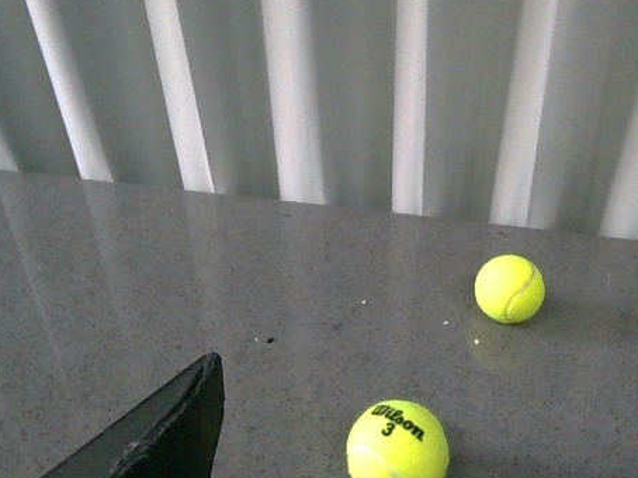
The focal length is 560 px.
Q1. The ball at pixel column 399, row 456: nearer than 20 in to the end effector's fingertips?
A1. Yep

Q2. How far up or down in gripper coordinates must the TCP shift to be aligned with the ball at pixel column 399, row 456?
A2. Down by 8.3 in

